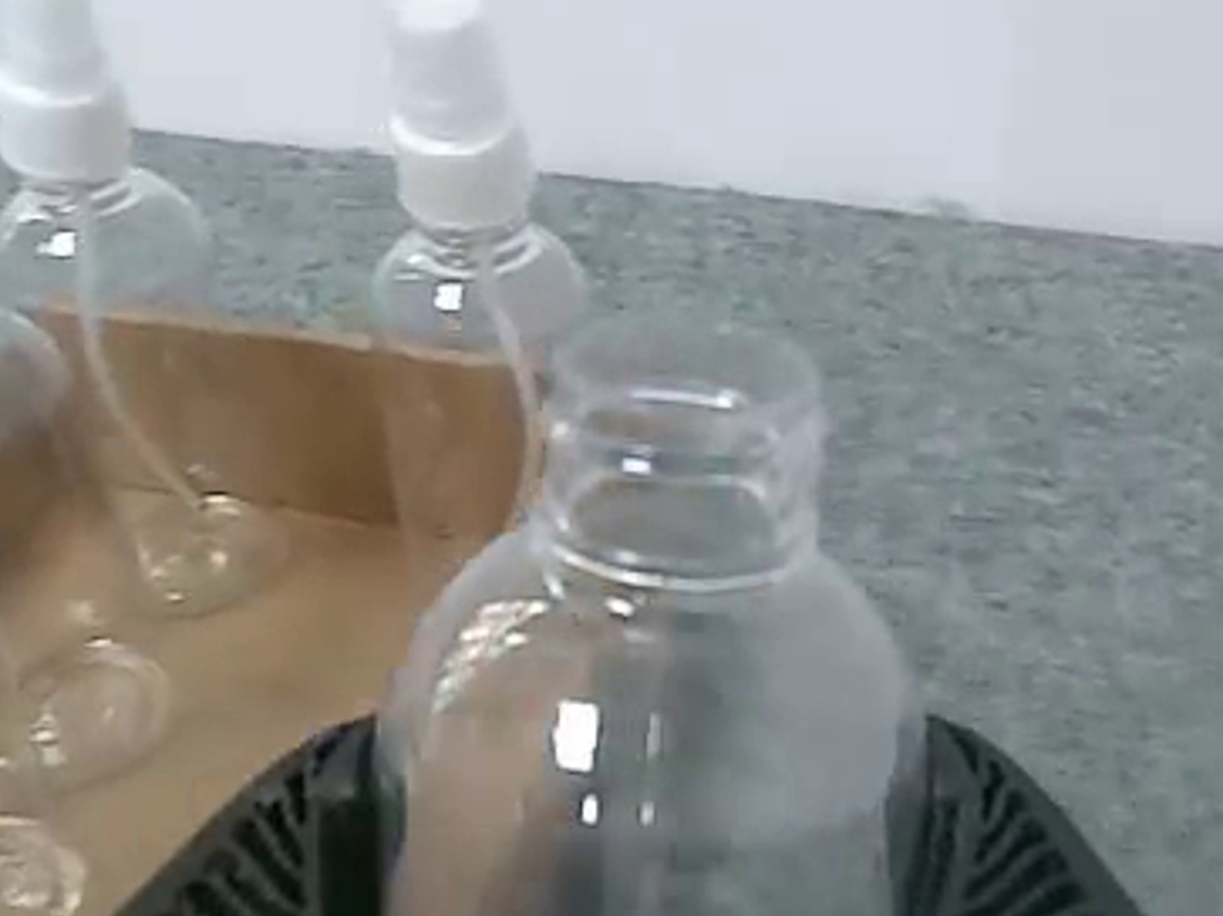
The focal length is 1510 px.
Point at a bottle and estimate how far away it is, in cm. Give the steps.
Location: (651, 745)
Opposite edges: (385, 790), (920, 794)
Size in the image = √((920 − 385)² + (794 − 790)²) = 535 px
True size ≈ 4.2 cm
Distance from the camera = focal length × true size ÷ size in the image = 1510 × 4.2 ÷ 535 = 11.9 cm
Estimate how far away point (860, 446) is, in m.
0.380
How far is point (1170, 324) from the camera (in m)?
0.421
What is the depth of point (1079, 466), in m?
0.373
